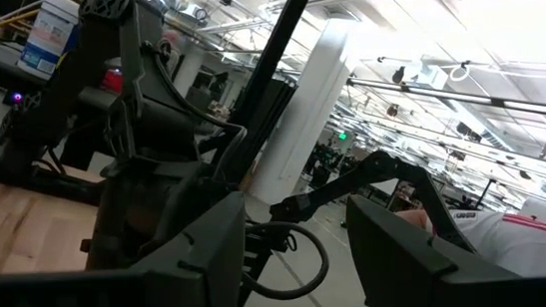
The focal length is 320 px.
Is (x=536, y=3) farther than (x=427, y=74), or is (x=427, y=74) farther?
(x=427, y=74)

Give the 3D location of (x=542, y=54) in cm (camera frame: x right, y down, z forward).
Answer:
(277.0, -102.1, 330.2)

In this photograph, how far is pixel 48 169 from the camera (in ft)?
2.084

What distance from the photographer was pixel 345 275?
134.24 inches

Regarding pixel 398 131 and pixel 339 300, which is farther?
pixel 398 131

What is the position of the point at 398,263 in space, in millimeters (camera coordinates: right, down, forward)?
(28, 25, 72)

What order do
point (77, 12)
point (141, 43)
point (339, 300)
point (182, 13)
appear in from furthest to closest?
1. point (182, 13)
2. point (339, 300)
3. point (77, 12)
4. point (141, 43)

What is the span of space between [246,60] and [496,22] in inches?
126.63

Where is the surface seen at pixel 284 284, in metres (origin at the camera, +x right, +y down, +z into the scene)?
(0.098, 1.071, 2.641)

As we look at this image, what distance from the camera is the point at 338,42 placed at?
12.866ft

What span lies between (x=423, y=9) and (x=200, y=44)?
3.130 meters

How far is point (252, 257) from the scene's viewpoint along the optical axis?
83.5 centimetres

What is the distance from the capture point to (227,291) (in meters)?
0.078

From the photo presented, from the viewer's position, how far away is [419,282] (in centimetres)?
6.5

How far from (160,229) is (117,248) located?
72 mm

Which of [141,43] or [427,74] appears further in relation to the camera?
[427,74]

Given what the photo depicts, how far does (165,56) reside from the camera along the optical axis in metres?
0.342

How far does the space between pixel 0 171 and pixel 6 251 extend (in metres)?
0.211

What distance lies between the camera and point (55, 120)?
54.7 centimetres

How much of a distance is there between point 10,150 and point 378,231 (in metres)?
0.681

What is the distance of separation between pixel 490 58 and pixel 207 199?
14.742 feet

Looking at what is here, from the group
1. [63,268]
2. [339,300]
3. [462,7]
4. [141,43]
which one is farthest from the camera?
[462,7]

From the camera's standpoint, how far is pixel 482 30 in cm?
340.2
